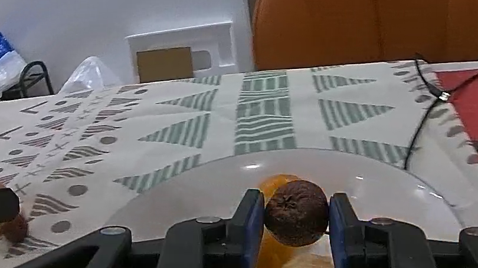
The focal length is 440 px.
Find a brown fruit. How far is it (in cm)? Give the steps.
Position in the image: (297, 221)
Opposite edges: (291, 246), (301, 179)
Size in the image = sqrt((301 - 291)^2 + (246 - 179)^2) = 68 px
Actual size ≈ 2.2 cm
Distance from the camera = focal length * actual size / size in the image = 440 * 2.2 / 68 = 14.2 cm
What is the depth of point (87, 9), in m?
1.755
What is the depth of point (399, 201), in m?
0.255
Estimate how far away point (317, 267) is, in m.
0.194
